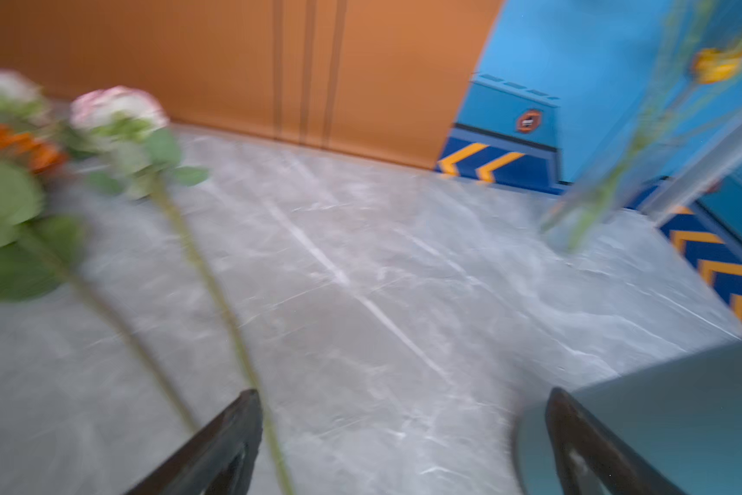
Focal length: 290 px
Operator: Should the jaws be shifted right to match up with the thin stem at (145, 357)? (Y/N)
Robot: N
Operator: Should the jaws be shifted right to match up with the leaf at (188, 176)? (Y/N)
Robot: N
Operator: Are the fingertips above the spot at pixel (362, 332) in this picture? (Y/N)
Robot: N
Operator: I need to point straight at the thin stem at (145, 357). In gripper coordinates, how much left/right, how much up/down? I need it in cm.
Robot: left: 20.0, then down: 9.1
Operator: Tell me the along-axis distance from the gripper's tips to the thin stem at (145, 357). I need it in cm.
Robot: 10.5
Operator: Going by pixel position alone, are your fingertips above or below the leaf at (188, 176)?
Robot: below
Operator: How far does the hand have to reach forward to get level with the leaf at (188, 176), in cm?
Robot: 28.1
